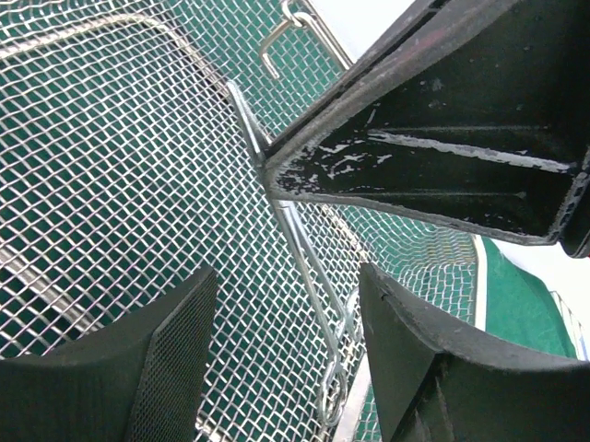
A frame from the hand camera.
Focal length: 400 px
<question>depth from camera for pixel (265, 317)
Tell me briefly.</question>
<answer>Roughly 190 mm from the viewpoint.</answer>
<question>Tell me by how much pixel (396, 271) is farther from the camera than pixel (210, 162). Answer in a sentence.</question>
<answer>Depth difference is 67 mm.</answer>
<question>Depth estimate for pixel (520, 110), please. Answer in a sentence.</question>
<answer>Its depth is about 97 mm.</answer>
<question>Estimate how far from the lens pixel (259, 338) is. Tell me briefly.</question>
<answer>Around 183 mm.</answer>
<question>Is it pixel (450, 219) or pixel (118, 275) that's farther from the camera? Answer in a sentence.</question>
<answer>Pixel (118, 275) lies farther out.</answer>
